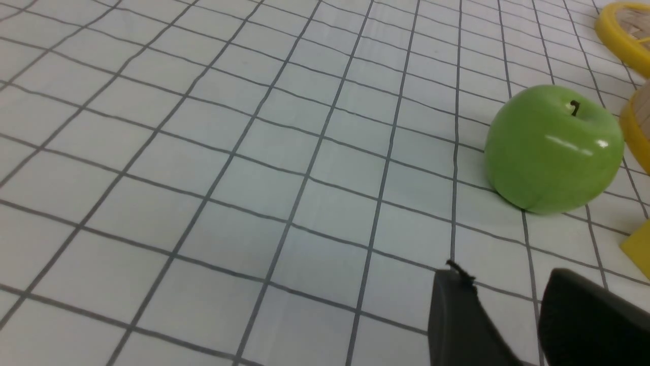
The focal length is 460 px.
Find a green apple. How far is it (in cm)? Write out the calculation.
Pixel: (554, 145)
Endpoints: (523, 208), (580, 95)
Size in the image = sqrt((580 - 523)**2 + (208 - 95)**2) = 127 px
True size ~ 7.7 cm
Distance from the camera = focal length * true size / size in the image = 460 * 7.7 / 127 = 27.9 cm
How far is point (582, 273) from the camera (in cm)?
28.0
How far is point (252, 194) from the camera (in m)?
0.267
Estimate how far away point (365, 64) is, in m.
0.392
